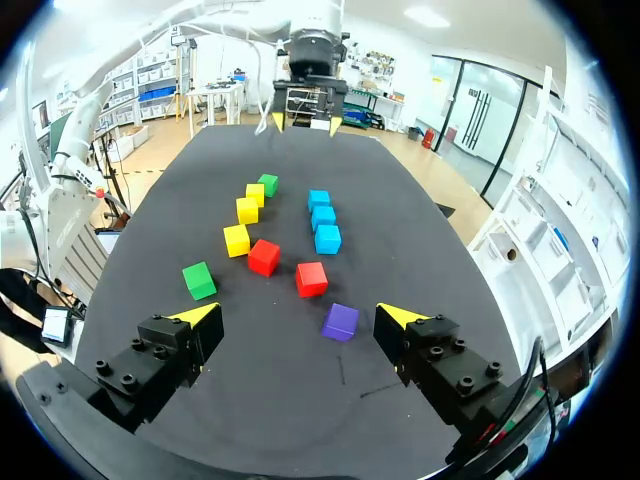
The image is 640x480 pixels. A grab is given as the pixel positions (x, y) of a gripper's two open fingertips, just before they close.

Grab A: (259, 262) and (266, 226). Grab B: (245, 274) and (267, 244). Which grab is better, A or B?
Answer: B

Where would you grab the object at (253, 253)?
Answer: [[248, 277], [280, 250]]

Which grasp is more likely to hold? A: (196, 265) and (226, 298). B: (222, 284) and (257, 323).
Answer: A

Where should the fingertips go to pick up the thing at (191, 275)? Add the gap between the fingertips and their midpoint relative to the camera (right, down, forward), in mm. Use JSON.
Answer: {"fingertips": [[183, 293], [220, 279]], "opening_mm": 52, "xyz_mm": [-126, 64, 227]}

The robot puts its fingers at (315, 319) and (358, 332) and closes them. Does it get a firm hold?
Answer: Yes

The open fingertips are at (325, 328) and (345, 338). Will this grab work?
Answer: No

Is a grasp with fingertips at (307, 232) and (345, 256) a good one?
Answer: Yes

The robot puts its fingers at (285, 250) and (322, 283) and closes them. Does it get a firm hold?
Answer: No

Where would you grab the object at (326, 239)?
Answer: [[307, 242], [342, 244]]

